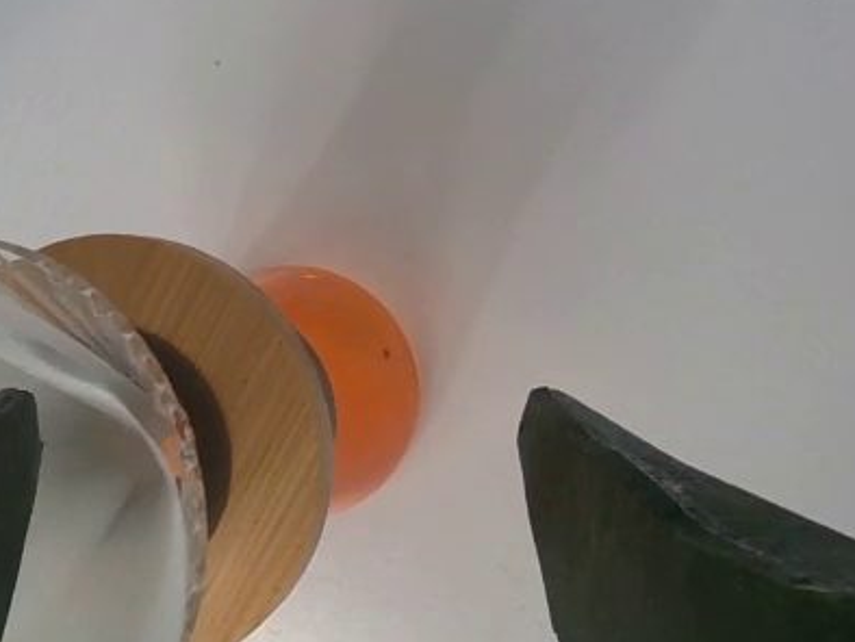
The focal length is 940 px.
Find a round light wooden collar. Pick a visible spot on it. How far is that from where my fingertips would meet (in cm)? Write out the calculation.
Where the fingertips would meet: pixel (280, 406), depth ~ 14.9 cm
Round light wooden collar: pixel (215, 326), depth ~ 20.2 cm
Ahead = object depth - fingertip depth = 20.2 - 14.9 = 5.3 cm
Right of the fingertips ~ -1.4 cm
Down from the fingertips ~ -1.1 cm
Total distance = sqrt(ahead**2 + right**2 + down**2) = sqrt(5.3**2 + (-1.4)**2 + (-1.1)**2) = 5.6 cm
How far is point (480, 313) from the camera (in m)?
0.322
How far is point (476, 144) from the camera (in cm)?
32.1
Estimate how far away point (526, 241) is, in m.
0.317
